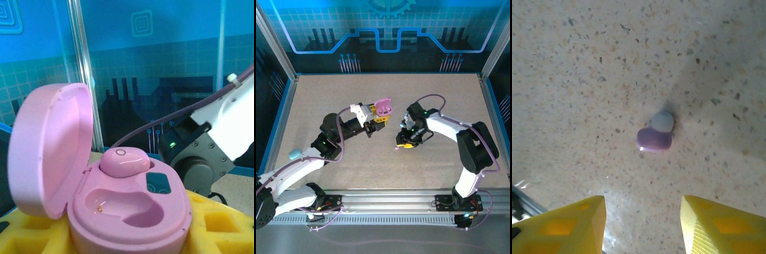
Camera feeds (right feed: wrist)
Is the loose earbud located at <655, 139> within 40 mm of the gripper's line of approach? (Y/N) Y
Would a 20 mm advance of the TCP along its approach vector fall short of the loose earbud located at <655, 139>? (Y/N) Y
